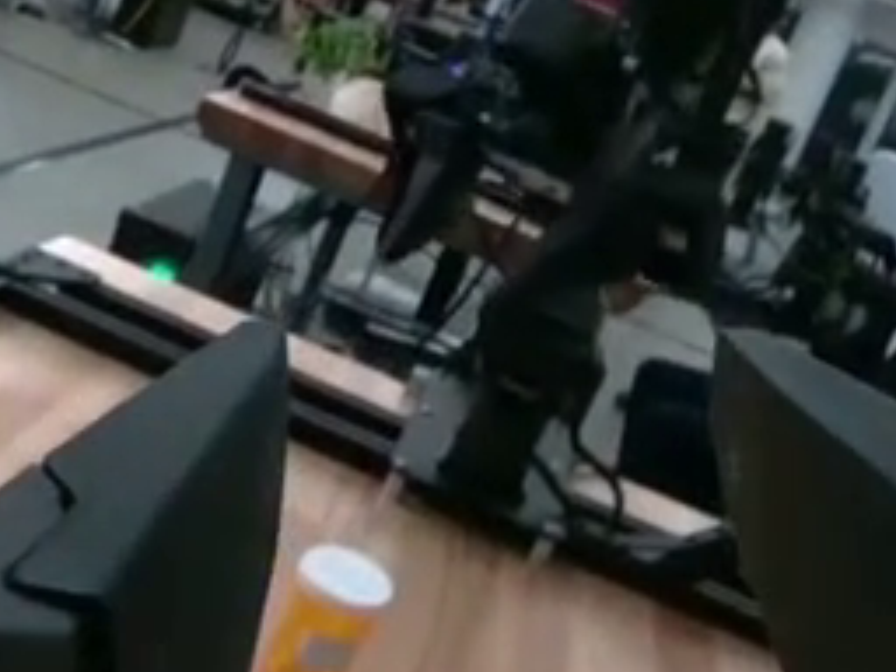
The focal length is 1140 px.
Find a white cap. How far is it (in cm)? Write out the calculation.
Position in the image: (341, 572)
Endpoints: (305, 556), (390, 598)
Size in the image = √((390 − 305)² + (598 − 556)²) = 95 px
Actual size ≈ 4.4 cm
Distance = focal length × actual size ÷ size in the image = 1140 × 4.4 ÷ 95 = 52.8 cm
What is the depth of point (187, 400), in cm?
8.5
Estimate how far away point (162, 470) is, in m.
0.073
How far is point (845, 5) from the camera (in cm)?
488.0
